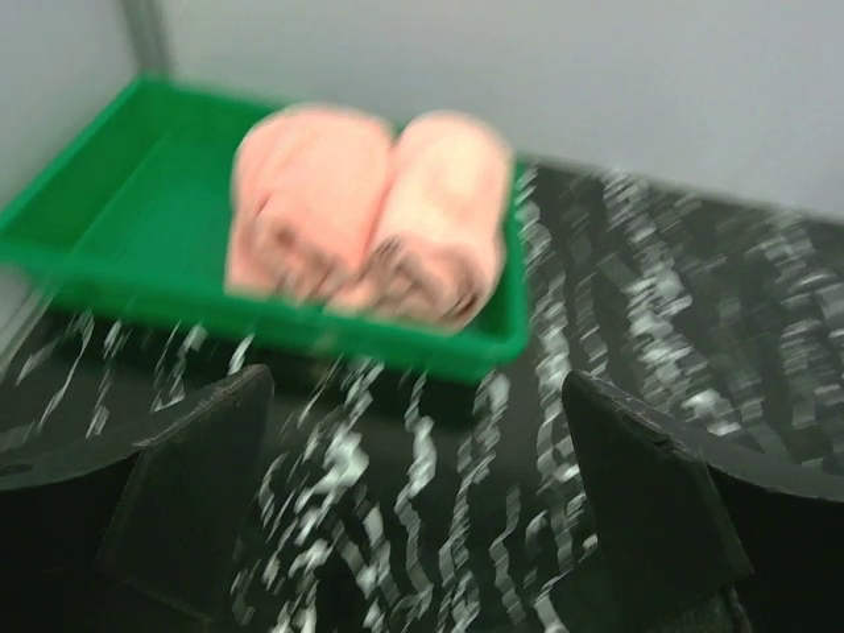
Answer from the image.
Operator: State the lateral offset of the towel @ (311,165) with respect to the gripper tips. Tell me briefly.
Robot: 8.5 centimeters left, more or less.
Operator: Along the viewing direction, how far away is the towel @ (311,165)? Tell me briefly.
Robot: 39.1 centimeters, roughly.
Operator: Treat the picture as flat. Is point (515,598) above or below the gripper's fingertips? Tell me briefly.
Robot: In the picture, point (515,598) is below the gripper's fingertips.
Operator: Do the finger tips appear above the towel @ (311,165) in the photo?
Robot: No.
